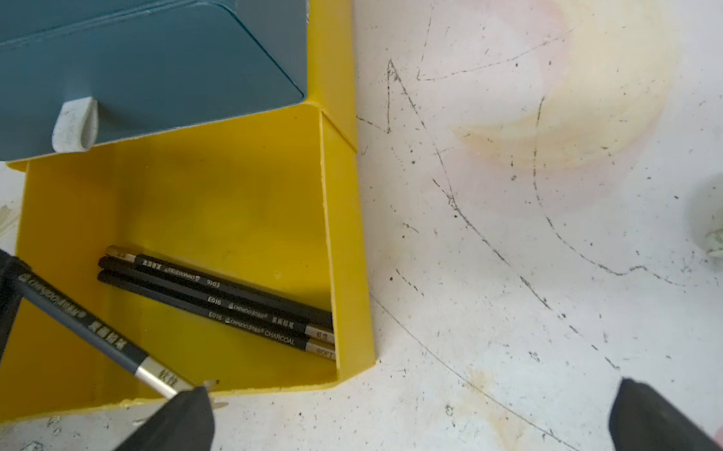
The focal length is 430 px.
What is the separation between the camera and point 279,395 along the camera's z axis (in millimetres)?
268

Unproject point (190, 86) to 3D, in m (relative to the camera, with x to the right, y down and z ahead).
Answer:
(-0.072, -0.057, 0.188)

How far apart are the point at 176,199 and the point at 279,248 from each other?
8.5cm

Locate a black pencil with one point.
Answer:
(81,314)

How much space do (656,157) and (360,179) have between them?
0.567 ft

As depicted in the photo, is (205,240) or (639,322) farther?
(205,240)

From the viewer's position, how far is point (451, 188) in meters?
0.257

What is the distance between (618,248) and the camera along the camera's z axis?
22.2 centimetres

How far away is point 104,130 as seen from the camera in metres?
0.226

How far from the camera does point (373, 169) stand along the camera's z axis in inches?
10.88

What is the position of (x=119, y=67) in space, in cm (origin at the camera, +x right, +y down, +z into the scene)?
(-9.4, -5.9, 17.5)

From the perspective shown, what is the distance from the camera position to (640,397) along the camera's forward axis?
0.285 ft

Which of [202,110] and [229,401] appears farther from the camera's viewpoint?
[229,401]

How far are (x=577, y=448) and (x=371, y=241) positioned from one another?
144 mm

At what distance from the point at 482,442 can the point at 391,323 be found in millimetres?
71

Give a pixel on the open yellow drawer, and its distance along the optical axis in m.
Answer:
(196,200), 0.304 m

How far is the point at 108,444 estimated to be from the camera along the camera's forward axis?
0.976 ft

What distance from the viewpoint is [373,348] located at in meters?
0.247

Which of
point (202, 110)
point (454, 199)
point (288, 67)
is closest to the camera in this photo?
point (288, 67)
